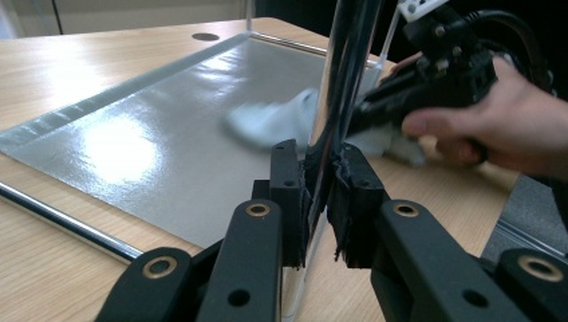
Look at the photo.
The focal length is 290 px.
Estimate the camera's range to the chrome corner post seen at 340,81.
~8.1 cm
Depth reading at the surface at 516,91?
~22.1 cm
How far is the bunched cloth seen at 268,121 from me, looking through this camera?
~29.1 cm
